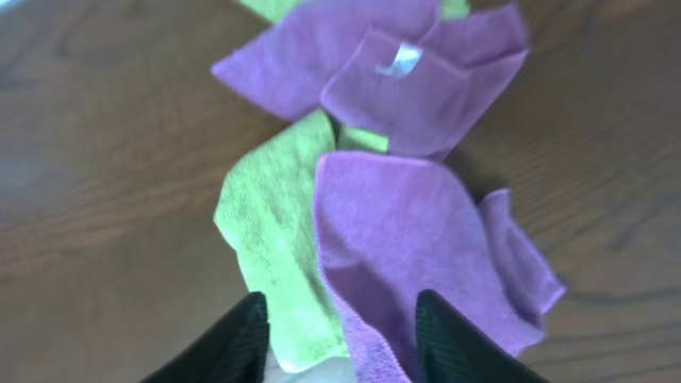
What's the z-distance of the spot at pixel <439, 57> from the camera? The camera is 292 mm from the spot at pixel <439, 57>.
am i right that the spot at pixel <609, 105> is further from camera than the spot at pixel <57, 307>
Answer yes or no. No
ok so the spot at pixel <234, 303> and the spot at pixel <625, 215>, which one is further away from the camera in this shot The spot at pixel <234, 303>, I'd say.
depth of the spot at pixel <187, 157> Roughly 357 mm from the viewpoint.
